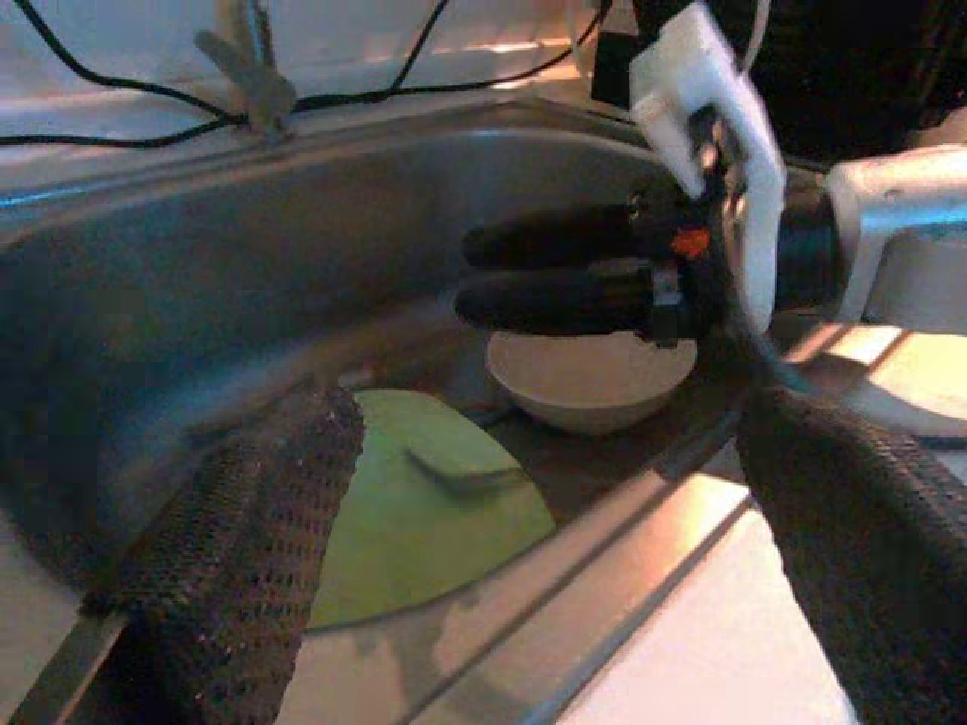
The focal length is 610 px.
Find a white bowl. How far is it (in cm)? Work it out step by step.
Pixel: (596, 384)
Opposite edges: (500, 383), (679, 383)
Size in pixels = 679 - 500 = 179 px
Actual size ≈ 12.8 cm
Distance from the camera = focal length · actual size / size in pixels = 610 · 12.8 / 179 = 43.6 cm
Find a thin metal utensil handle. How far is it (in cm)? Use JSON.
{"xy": [65, 678], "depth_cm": 5.2}
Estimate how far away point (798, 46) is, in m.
0.448
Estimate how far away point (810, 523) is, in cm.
8.0
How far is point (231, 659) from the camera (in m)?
0.062
